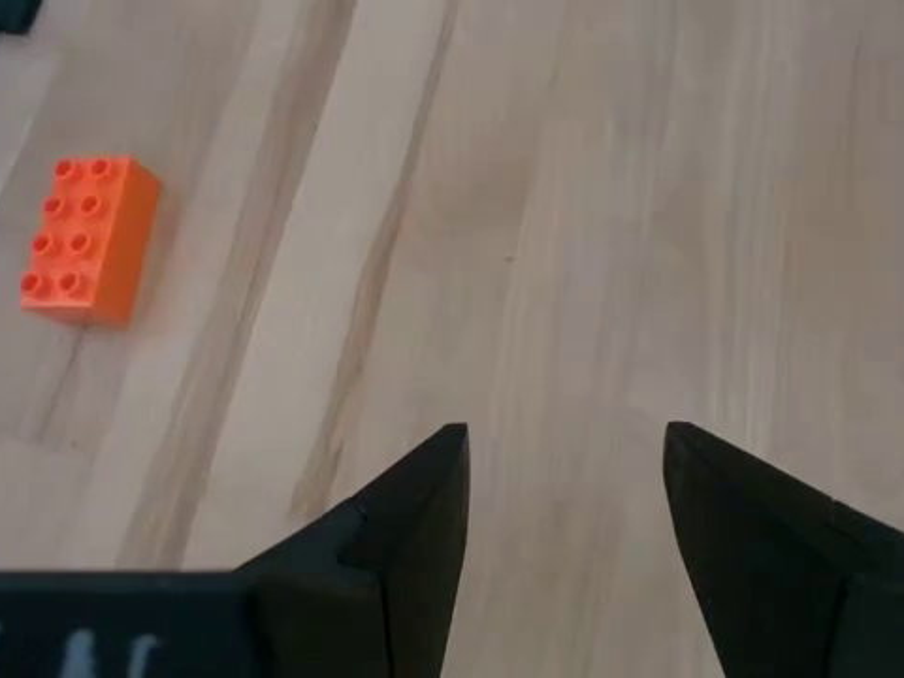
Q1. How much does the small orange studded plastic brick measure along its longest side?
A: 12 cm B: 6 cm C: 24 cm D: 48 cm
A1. B: 6 cm

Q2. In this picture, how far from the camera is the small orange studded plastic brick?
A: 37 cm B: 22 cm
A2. B: 22 cm

